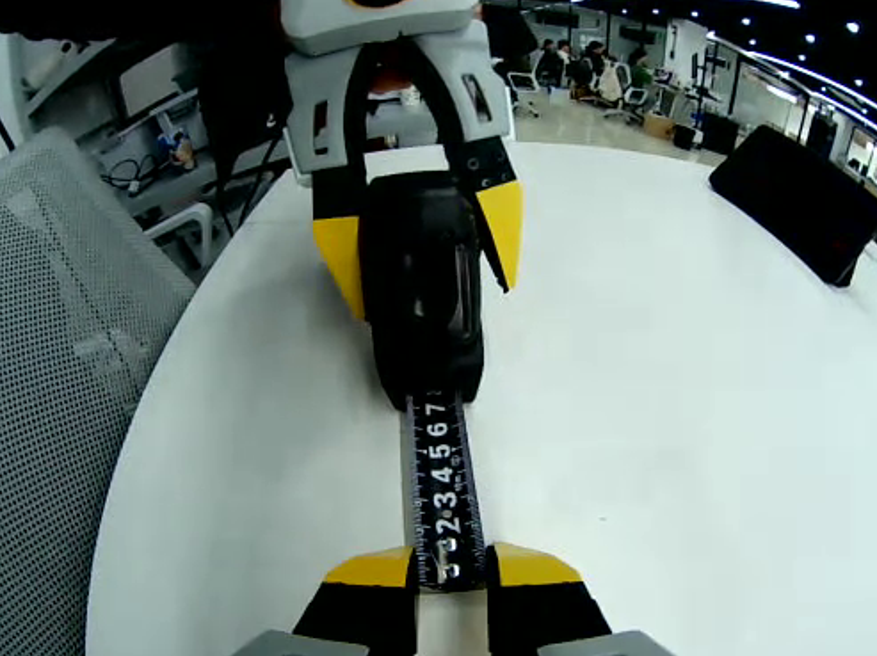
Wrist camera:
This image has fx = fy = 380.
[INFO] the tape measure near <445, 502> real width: 0.9 in
